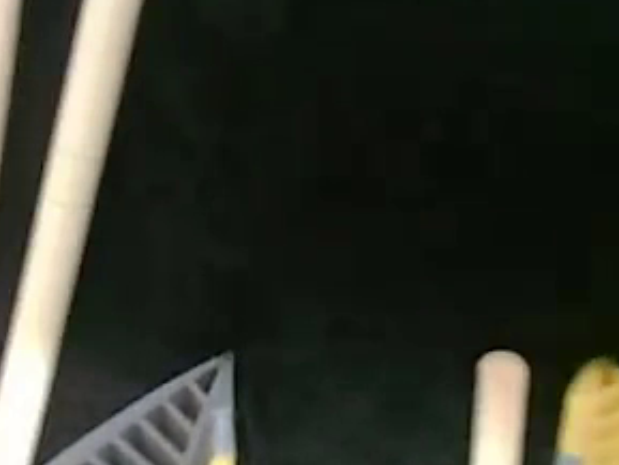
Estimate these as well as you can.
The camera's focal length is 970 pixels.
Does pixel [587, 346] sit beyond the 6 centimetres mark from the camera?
Yep.
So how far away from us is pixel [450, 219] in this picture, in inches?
4.4 inches.
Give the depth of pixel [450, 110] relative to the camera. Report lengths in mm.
107 millimetres.
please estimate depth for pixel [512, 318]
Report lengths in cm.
11.5 centimetres.
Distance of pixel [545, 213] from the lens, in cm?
11.0 centimetres.
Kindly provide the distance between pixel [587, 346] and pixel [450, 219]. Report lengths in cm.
2.3 centimetres.
